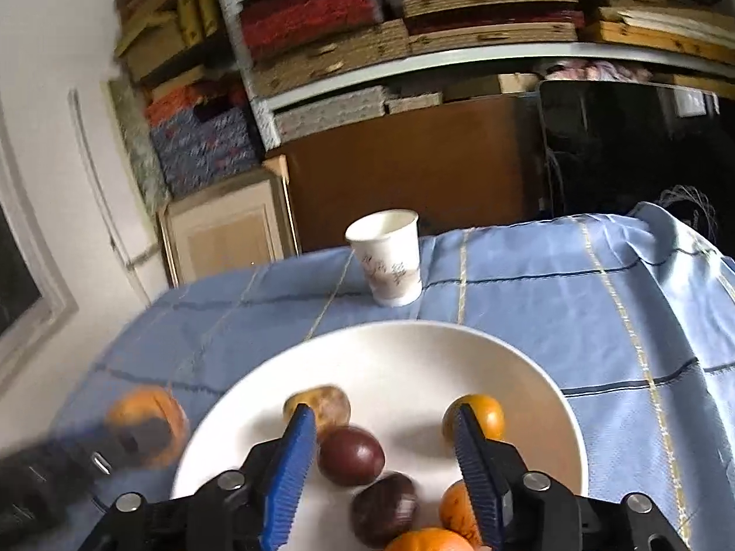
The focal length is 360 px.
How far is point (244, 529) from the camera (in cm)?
6.5
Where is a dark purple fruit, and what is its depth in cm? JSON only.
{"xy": [385, 507], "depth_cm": 17.2}
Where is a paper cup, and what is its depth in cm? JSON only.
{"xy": [385, 240], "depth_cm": 33.4}
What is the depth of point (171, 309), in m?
0.53
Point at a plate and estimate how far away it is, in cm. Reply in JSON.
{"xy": [401, 372], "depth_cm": 28.0}
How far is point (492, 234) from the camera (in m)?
0.44
